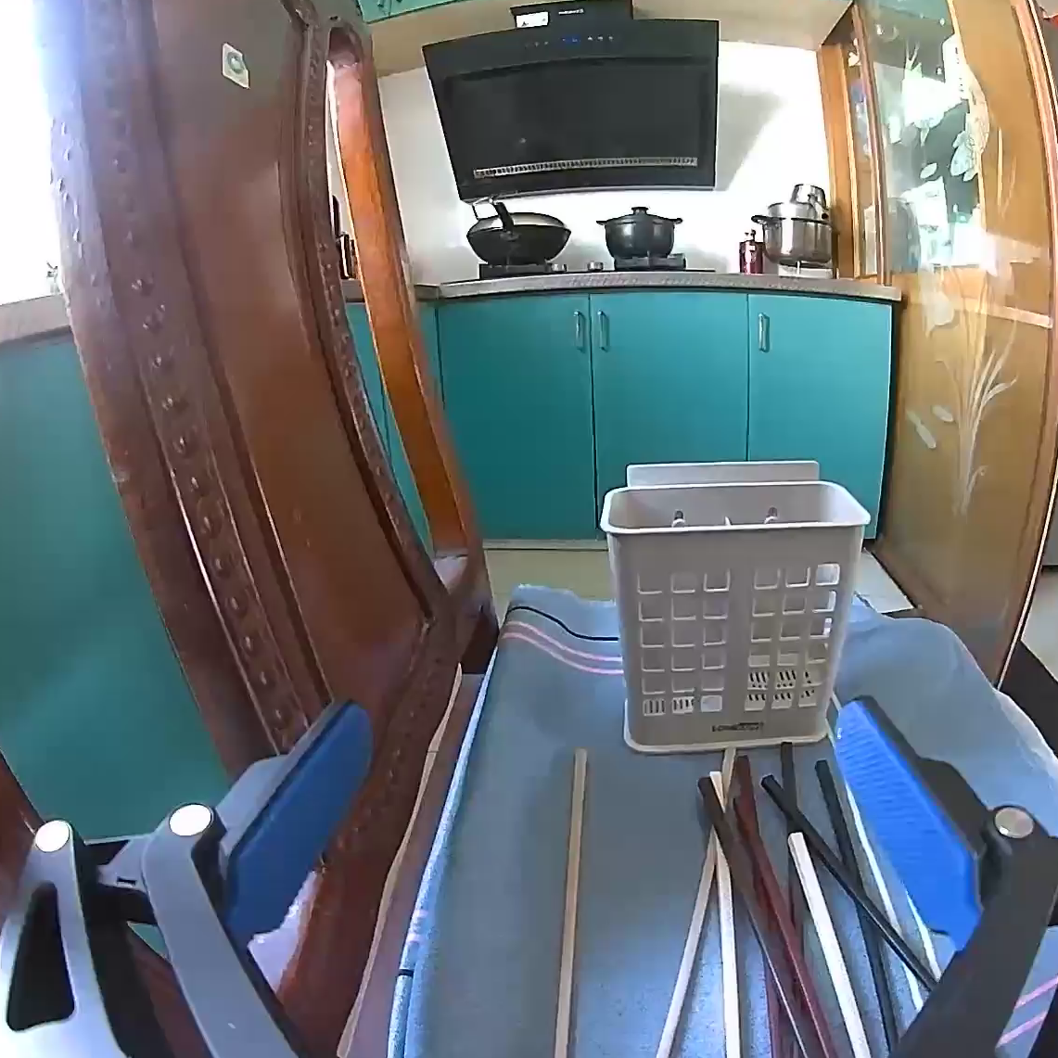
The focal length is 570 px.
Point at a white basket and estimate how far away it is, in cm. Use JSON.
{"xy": [735, 570], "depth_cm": 29.8}
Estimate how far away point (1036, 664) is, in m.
1.06
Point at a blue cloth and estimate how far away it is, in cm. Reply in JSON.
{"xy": [473, 1023], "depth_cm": 17.6}
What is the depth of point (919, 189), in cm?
112.8
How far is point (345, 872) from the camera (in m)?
0.17
